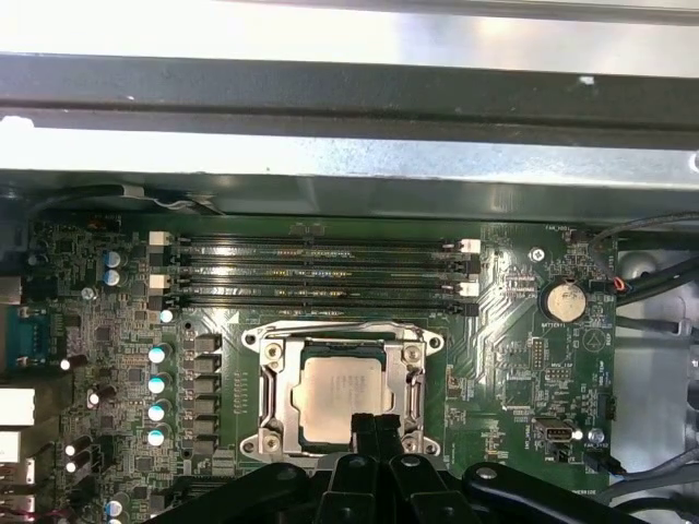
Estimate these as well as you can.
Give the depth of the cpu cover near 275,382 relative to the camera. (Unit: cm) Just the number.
21.6
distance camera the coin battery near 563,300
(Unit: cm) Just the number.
21.9
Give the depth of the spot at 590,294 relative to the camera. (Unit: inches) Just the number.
8.9
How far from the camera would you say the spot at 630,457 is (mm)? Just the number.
241
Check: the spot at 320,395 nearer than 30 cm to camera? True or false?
True.
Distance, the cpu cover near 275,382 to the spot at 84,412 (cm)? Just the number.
10.0
